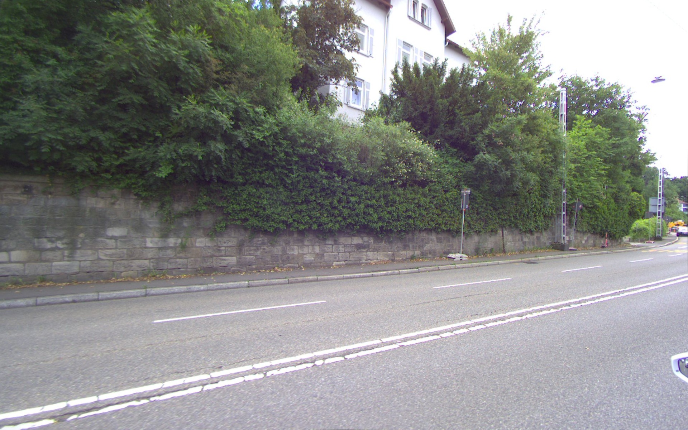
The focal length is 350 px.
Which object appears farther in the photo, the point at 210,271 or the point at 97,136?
the point at 210,271

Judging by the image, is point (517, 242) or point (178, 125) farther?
point (517, 242)

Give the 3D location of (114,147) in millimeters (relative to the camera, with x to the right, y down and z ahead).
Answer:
(-5831, -1698, 8851)

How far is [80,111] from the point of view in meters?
8.11

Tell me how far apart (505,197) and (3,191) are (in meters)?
18.4

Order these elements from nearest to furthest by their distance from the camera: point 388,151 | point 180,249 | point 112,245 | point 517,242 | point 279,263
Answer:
point 112,245 → point 180,249 → point 279,263 → point 388,151 → point 517,242

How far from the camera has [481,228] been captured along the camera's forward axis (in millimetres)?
16870

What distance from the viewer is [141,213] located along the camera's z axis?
9.47 metres

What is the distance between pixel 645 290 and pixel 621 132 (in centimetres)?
2213

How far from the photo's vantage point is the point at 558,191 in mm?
21324

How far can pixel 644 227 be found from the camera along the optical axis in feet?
114

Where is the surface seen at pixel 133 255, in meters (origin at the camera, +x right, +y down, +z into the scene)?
(-5.61, 0.97, 9.30)

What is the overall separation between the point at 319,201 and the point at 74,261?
6.79 m

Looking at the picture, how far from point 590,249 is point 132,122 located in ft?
76.6

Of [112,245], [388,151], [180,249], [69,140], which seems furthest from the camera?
[388,151]

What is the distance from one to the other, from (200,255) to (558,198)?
19787mm

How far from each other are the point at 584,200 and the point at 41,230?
27919mm

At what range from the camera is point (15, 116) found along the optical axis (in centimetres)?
766

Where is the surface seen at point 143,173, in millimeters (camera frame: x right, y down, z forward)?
(-5264, -1093, 9165)

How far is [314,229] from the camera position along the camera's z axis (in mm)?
12103

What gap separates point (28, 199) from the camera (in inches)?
329

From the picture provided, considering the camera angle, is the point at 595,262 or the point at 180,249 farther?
the point at 595,262

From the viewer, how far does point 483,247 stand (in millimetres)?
17033
